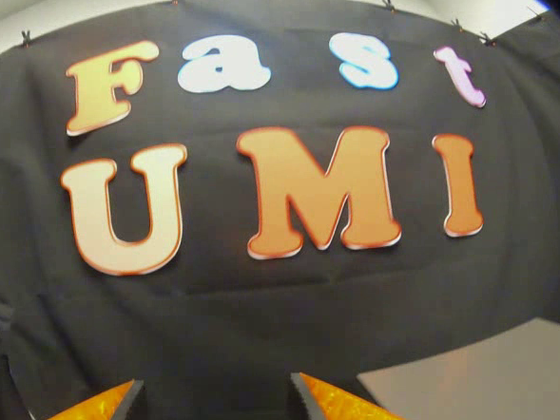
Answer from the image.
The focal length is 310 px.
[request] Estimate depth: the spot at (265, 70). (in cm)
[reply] About 53 centimeters from the camera.
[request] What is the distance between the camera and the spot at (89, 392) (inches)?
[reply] About 16 inches from the camera.
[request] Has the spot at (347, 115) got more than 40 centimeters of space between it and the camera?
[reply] yes
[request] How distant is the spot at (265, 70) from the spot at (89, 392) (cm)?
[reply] Straight line: 81 centimeters.
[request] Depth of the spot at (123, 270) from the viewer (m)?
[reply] About 0.45 meters from the camera.
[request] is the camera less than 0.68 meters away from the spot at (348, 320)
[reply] yes
